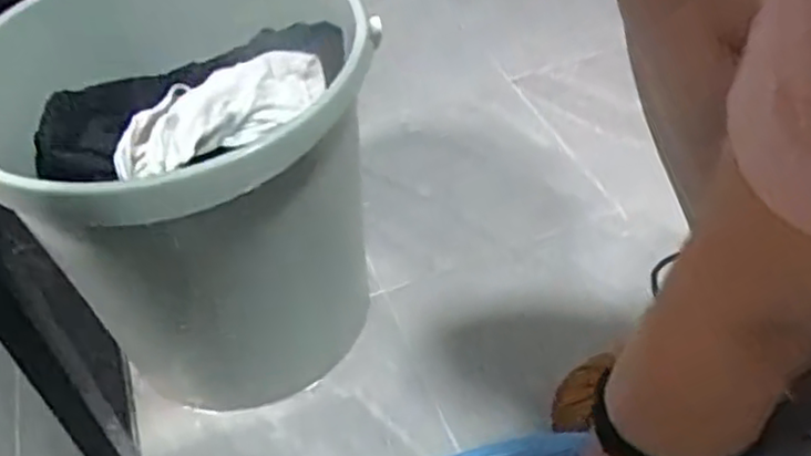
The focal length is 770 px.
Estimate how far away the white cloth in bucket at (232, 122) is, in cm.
64.1
